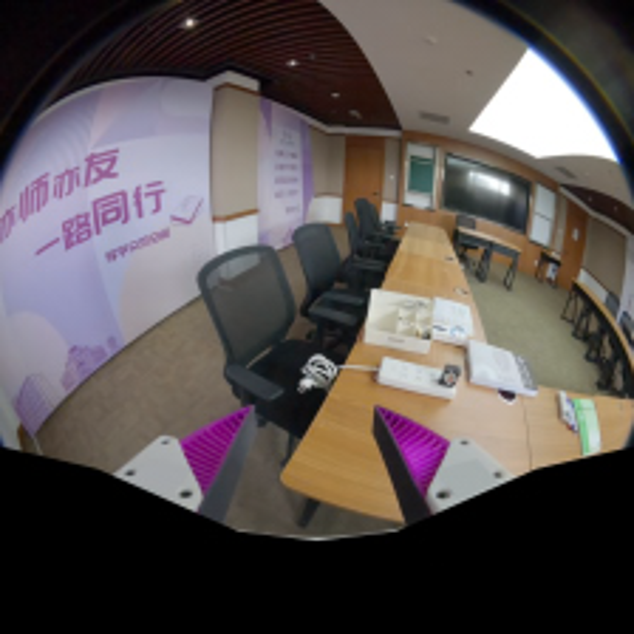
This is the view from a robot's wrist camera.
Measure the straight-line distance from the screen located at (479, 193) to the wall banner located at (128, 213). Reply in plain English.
About 608 centimeters.
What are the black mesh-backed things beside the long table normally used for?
Sitting on
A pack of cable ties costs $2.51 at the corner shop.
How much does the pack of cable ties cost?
The pack of cable ties costs $2.51.
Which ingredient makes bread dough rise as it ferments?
Yeast
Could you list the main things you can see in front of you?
Chairs, tables, power strip, white box, books, wall banners, large screen
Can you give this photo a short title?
Meeting room seen from a gripper
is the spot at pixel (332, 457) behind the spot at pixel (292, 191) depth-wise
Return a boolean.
False
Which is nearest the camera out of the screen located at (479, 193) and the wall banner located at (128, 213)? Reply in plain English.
That's the wall banner.
